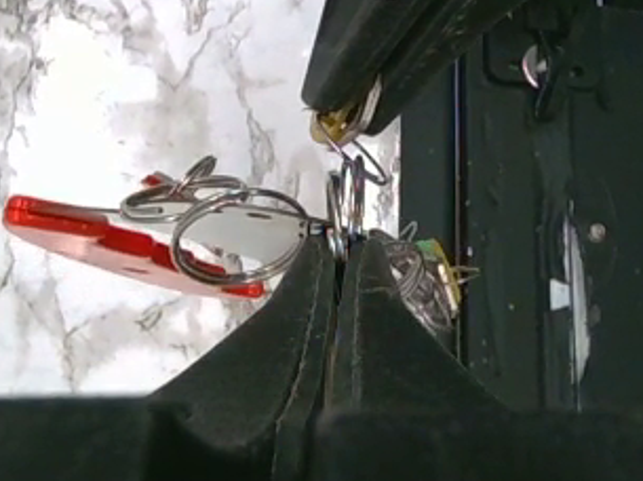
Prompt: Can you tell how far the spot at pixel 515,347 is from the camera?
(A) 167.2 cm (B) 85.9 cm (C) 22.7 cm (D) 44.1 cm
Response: D

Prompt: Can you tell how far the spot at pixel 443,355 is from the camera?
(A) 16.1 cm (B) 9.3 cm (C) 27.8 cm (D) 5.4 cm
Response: B

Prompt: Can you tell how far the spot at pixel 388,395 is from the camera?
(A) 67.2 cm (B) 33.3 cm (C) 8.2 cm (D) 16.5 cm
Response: C

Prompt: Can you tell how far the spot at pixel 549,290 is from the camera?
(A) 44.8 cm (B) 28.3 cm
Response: A

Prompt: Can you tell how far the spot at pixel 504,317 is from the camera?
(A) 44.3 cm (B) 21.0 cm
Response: A

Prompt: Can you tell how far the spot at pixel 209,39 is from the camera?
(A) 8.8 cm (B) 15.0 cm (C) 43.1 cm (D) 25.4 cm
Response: C

